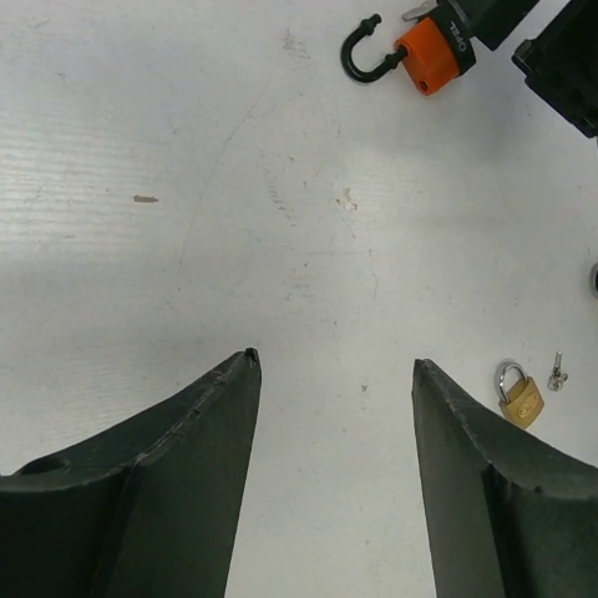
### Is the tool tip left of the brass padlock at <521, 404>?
Yes

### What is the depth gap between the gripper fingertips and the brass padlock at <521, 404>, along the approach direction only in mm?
137 mm

